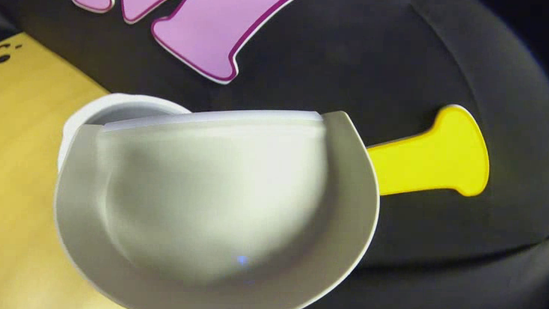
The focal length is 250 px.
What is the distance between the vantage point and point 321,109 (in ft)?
0.936

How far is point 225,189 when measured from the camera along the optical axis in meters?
0.160

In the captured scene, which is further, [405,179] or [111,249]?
[405,179]

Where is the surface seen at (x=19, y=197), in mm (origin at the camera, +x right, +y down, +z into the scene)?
(-462, 61, 245)

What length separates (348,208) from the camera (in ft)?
0.499

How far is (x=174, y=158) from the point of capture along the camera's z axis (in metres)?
0.157

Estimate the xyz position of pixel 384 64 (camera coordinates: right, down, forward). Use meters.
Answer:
(0.115, -0.107, 0.211)

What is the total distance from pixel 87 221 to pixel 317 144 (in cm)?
17.6

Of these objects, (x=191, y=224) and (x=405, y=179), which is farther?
(x=405, y=179)

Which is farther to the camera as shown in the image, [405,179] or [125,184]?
[405,179]

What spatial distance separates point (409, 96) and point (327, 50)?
99 mm

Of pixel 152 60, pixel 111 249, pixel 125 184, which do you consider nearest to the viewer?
pixel 111 249

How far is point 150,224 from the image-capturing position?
0.139m

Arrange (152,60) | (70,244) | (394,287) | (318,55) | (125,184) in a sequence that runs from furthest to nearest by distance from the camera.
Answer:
1. (394,287)
2. (152,60)
3. (318,55)
4. (125,184)
5. (70,244)

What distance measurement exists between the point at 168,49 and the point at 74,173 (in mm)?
241

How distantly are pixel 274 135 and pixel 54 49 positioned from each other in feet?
2.184

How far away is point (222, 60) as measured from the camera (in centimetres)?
27.1

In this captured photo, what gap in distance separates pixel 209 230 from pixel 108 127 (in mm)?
118

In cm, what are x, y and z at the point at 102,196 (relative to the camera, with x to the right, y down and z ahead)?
(-12.2, 3.0, 13.6)

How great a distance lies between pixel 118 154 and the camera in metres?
0.148

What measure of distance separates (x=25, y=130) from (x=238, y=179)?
0.516m

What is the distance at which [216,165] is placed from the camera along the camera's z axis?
0.163m

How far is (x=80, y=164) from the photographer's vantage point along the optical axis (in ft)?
0.418
